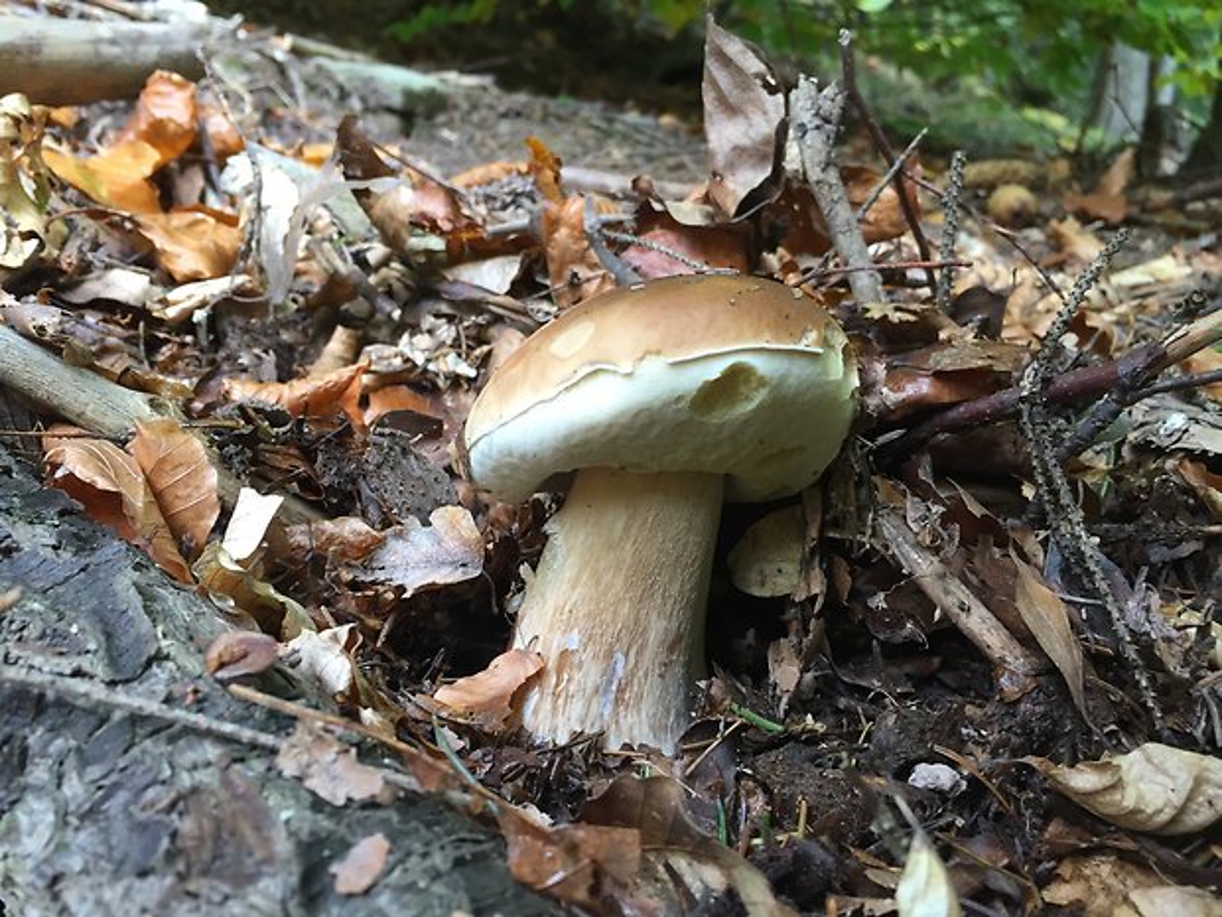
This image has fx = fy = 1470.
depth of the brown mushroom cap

Roughly 35.0 cm from the viewpoint.

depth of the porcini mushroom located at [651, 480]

Roughly 40.0 cm from the viewpoint.

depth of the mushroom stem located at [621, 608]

Roughly 40.8 cm from the viewpoint.

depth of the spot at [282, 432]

Roughly 45.7 cm from the viewpoint.

